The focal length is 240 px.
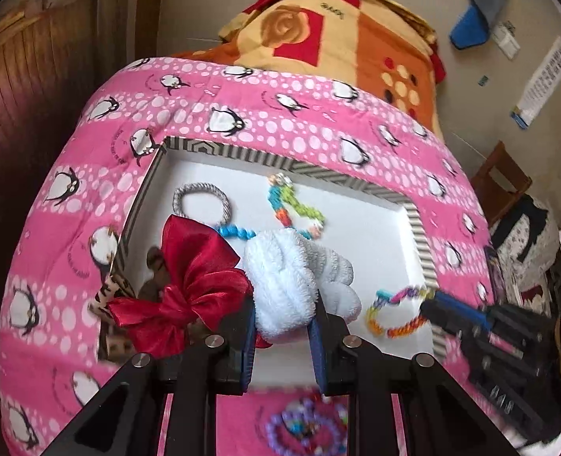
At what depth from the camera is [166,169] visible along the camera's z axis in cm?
24.3

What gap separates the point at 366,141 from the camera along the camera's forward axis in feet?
1.208

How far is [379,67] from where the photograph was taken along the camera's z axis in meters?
0.421

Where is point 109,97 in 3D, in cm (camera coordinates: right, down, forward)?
(-25.4, -19.9, 25.7)

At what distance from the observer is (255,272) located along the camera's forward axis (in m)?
0.106

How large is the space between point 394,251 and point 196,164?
27.0 cm

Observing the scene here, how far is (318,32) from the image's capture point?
373 millimetres

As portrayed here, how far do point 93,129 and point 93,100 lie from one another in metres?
0.094

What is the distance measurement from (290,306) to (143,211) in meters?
0.176

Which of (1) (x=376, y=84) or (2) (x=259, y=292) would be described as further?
(1) (x=376, y=84)

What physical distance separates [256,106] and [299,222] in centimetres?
19.4

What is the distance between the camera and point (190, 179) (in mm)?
251

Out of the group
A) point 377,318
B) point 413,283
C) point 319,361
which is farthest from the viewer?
point 413,283

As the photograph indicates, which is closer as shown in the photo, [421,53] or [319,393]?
[319,393]

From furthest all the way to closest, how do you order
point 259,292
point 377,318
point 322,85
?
1. point 322,85
2. point 377,318
3. point 259,292

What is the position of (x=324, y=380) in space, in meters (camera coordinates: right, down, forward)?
(0.014, 0.049, 0.066)

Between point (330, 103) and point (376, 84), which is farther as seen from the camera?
point (376, 84)

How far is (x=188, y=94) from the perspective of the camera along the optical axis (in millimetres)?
306

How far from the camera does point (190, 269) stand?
120 mm

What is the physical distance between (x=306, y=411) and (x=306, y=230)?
0.184 meters

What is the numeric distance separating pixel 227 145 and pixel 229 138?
0.059m

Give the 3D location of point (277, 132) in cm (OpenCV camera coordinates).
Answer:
(-0.4, -13.3, 32.1)

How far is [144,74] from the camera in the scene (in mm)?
298
